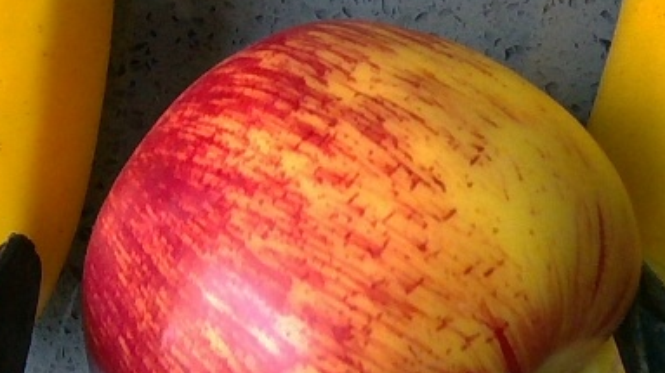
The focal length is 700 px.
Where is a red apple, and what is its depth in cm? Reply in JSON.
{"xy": [356, 264], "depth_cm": 6.9}
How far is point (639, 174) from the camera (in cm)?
11.7
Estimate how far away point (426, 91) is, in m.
0.078
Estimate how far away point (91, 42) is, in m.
0.114
